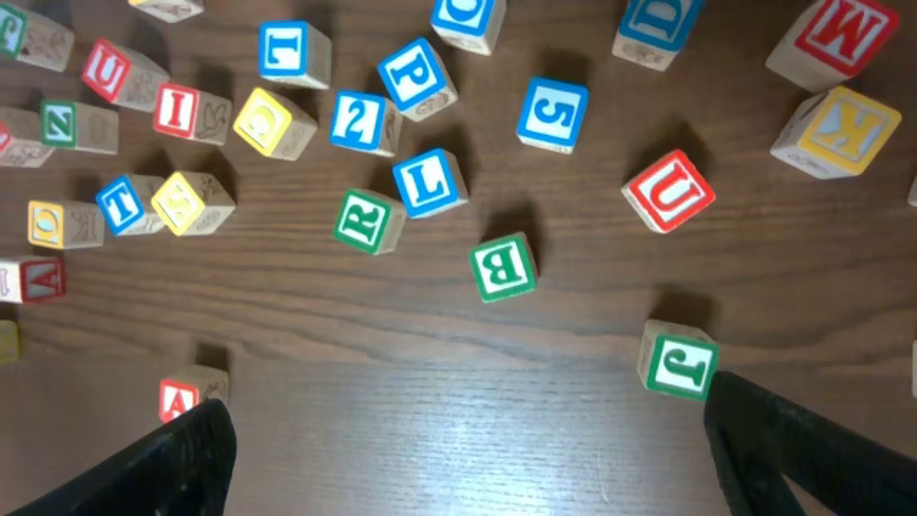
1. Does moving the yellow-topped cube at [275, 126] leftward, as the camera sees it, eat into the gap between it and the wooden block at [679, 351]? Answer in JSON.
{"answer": "no"}
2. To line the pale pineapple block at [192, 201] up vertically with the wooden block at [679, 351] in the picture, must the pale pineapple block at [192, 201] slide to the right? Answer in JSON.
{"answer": "yes"}
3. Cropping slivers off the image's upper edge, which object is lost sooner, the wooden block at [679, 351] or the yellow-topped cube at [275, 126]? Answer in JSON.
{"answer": "the yellow-topped cube"}
